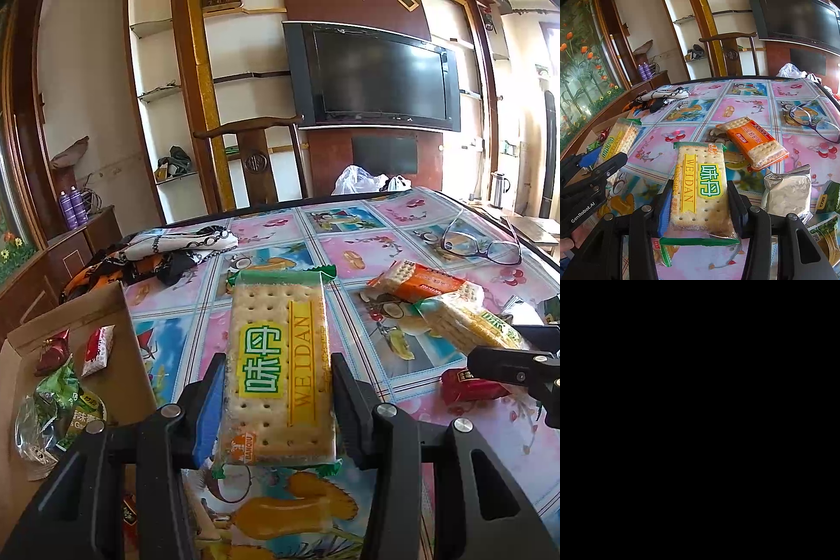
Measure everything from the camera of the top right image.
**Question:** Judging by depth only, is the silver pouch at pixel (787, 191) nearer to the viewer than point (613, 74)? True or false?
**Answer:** True

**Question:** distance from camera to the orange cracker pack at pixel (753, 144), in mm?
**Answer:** 180

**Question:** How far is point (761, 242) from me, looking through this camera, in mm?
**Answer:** 46

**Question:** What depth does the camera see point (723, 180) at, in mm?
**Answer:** 111

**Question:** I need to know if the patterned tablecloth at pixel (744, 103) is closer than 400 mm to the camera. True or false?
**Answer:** True

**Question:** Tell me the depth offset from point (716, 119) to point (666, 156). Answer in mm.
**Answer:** -50

